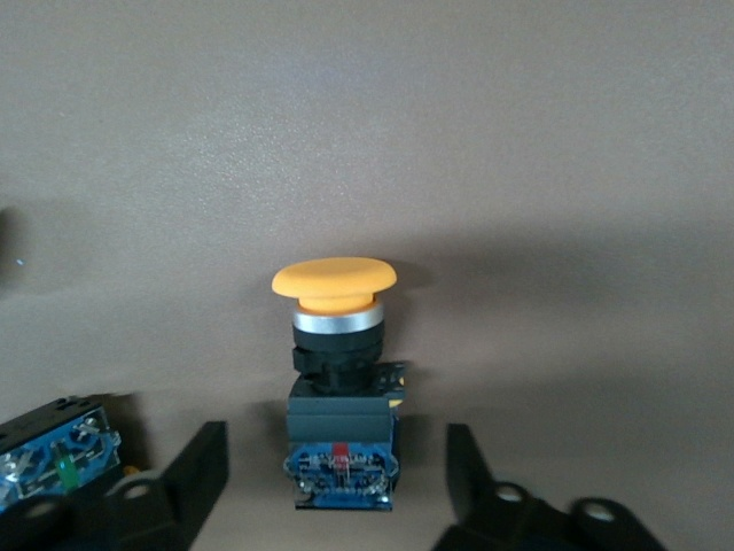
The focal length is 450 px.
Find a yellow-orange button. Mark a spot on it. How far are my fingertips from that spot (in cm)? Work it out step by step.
Where the fingertips would meet: at (340, 439), depth ≈ 16.4 cm
Yellow-orange button: at (337, 286), depth ≈ 13.1 cm
Ahead = object depth - fingertip depth = 13.1 - 16.4 = -3.3 cm
Right of the fingertips ≈ 0.1 cm
Down from the fingertips ≈ -5.7 cm
Total distance = sqrt(ahead^2 + right^2 + down^2) = sqrt((-3.3)^2 + 0.1^2 + (-5.7)^2) = 6.6 cm
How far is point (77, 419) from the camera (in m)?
0.155
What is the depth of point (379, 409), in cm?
13.6
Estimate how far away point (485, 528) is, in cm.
9.4
